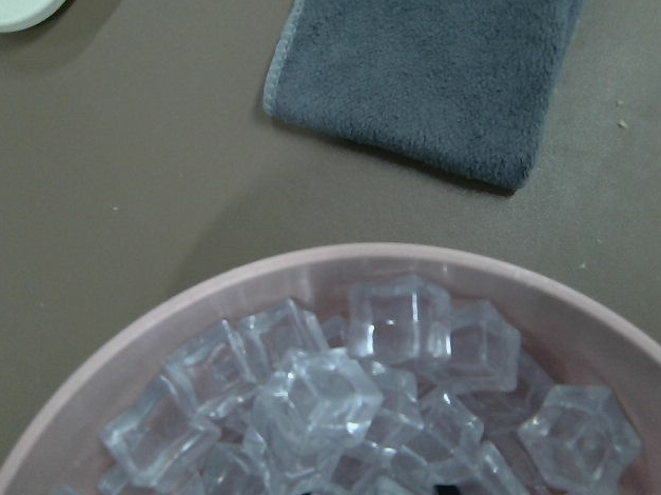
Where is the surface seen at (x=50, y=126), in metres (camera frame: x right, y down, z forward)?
(-0.132, -0.057, 0.229)

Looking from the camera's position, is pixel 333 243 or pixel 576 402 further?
pixel 333 243

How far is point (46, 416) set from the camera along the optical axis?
15.6cm

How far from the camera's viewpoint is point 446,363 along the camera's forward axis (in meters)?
0.16

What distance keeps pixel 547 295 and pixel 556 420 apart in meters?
0.04

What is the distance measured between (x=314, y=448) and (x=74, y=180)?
16.4cm

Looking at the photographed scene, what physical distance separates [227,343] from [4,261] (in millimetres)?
128

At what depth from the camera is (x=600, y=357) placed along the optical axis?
15.8 cm

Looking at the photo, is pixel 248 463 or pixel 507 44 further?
pixel 507 44

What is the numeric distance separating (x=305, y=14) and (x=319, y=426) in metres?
0.18

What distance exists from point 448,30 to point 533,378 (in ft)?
0.51

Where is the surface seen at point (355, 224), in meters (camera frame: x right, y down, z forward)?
(0.011, -0.010, 0.219)

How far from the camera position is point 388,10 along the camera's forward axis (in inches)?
8.79

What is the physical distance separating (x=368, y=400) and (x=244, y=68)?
0.533ft

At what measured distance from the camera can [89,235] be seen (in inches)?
8.74

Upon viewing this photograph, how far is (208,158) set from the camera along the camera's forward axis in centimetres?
22.6

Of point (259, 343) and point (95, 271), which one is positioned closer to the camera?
point (259, 343)

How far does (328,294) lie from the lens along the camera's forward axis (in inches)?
6.78

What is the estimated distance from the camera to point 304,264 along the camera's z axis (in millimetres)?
172

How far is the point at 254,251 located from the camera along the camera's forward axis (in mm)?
219

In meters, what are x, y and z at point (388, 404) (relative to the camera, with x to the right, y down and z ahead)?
(0.019, 0.051, 0.158)
